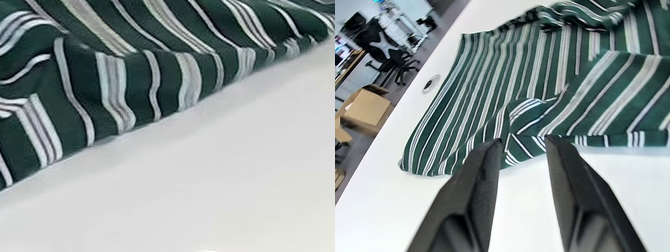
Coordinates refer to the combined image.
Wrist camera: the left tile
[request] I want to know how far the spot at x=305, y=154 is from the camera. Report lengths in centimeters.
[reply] Approximately 21.0 cm.
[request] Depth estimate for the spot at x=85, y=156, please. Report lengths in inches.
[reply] Approximately 6.7 in.
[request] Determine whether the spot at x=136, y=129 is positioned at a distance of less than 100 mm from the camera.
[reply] Nope.
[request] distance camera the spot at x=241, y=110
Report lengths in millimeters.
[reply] Approximately 216 mm.
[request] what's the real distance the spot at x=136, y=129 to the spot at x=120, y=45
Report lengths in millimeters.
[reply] Approximately 49 mm.
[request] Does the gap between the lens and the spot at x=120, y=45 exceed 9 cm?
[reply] Yep.
